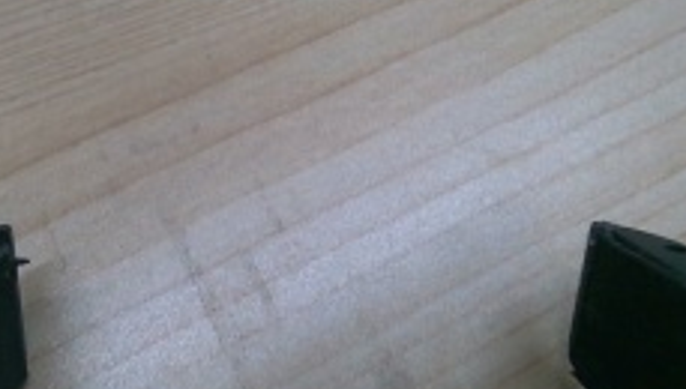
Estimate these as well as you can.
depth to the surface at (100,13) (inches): 5
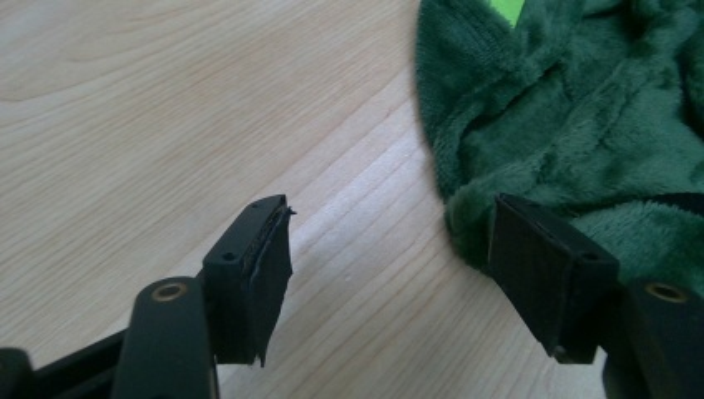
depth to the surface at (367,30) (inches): 7
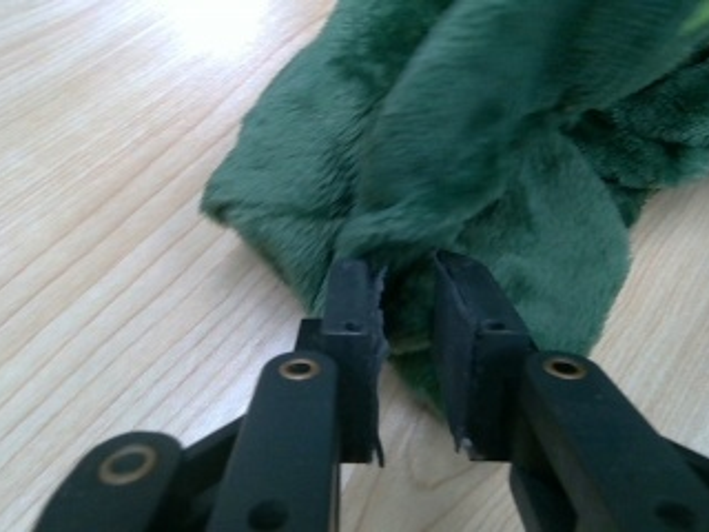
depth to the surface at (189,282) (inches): 6
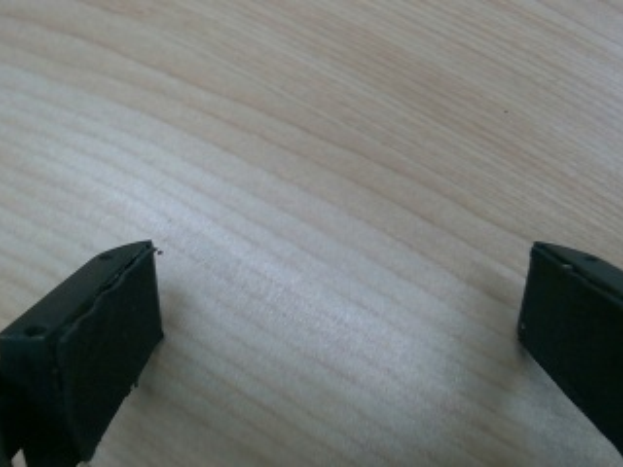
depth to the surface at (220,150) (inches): 5
